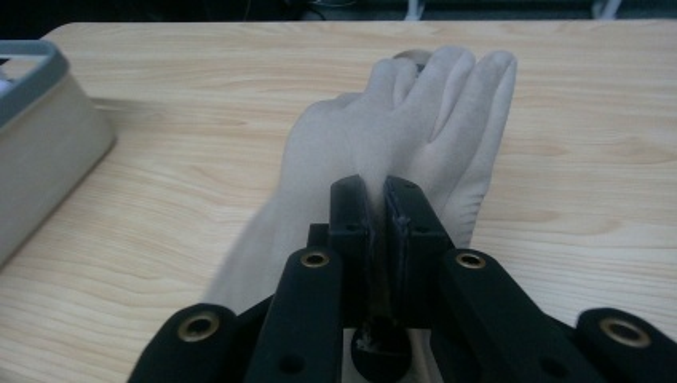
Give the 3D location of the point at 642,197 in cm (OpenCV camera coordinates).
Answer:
(19.3, 0.4, 21.9)

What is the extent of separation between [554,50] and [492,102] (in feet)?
0.759

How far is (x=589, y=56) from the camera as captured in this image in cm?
31.2

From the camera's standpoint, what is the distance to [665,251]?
0.196 m

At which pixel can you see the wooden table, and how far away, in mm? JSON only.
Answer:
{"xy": [198, 104], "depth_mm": 348}

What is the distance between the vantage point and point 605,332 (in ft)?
0.173

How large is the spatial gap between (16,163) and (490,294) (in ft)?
1.042

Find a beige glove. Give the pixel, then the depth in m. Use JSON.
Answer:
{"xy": [415, 134], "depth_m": 0.143}

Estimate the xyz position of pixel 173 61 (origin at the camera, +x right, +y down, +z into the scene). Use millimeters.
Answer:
(-196, -155, 411)

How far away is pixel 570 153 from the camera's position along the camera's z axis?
247 millimetres

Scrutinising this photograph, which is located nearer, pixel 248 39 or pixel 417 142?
pixel 417 142

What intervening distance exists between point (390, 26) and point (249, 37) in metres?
0.170

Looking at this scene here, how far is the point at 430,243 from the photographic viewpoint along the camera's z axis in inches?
2.98

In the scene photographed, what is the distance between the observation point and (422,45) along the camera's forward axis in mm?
362

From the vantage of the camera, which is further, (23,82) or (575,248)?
(23,82)

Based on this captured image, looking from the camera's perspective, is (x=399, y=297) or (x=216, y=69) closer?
(x=399, y=297)

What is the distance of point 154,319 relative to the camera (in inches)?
8.36

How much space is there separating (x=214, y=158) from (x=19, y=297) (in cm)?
16.1

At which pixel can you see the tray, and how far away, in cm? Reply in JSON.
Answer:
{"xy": [35, 134], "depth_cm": 25.4}

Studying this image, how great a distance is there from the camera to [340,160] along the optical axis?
0.473ft
